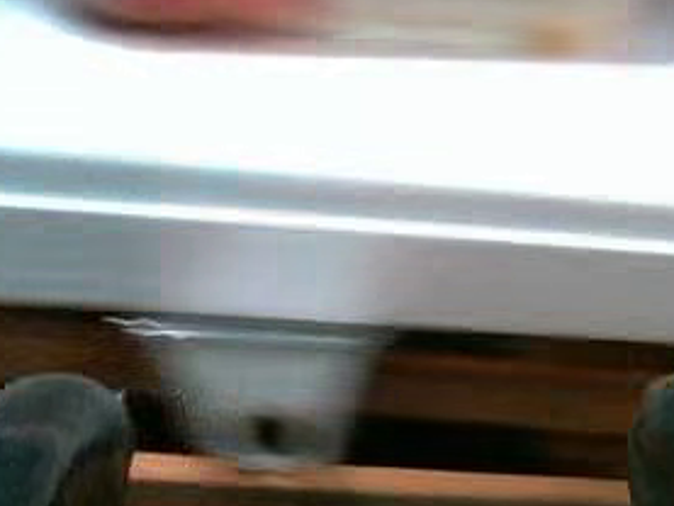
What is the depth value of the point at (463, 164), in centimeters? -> About 21.4cm.
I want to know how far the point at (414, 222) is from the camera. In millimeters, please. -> Somewhere near 210mm.
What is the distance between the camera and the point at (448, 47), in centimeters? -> Maybe 28.1cm.
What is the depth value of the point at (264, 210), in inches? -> The point at (264, 210) sits about 8.1in away.
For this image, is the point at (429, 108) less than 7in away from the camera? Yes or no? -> no
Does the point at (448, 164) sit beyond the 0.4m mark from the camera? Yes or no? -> no
